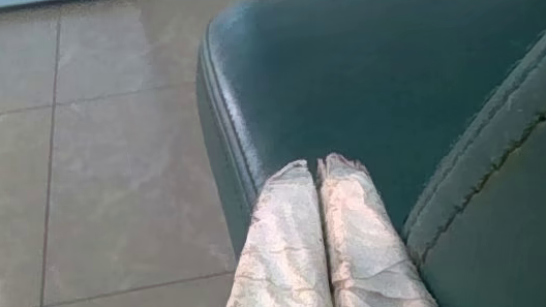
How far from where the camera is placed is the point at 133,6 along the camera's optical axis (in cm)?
169.0

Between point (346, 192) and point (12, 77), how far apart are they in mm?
1457

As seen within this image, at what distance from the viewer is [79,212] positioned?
1.111m

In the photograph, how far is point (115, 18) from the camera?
164.6 cm

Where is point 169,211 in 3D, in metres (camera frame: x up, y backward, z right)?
(-0.097, -1.105, -0.171)

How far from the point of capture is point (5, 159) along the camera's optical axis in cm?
122.6

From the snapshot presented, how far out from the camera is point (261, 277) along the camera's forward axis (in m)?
0.102

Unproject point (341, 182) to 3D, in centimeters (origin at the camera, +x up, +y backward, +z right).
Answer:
(-0.6, -12.4, 1.3)

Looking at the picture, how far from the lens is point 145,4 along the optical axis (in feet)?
5.539

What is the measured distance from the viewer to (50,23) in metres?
1.638

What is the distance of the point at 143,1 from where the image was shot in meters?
1.708

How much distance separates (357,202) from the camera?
11.9 cm

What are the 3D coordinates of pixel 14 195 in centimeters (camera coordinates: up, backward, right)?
(-7.4, -114.8, -44.5)
